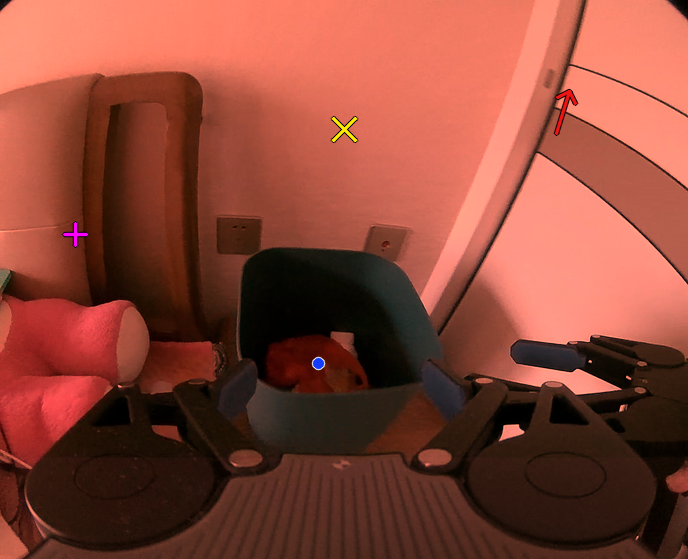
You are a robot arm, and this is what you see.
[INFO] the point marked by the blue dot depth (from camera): 49.7 centimeters
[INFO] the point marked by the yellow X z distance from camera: 45.3 centimeters
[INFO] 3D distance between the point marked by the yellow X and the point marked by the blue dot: 37.4 centimeters
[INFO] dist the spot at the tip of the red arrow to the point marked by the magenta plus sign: 82.4 centimeters
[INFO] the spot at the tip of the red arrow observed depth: 34.6 centimeters
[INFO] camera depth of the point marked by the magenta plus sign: 34.1 centimeters
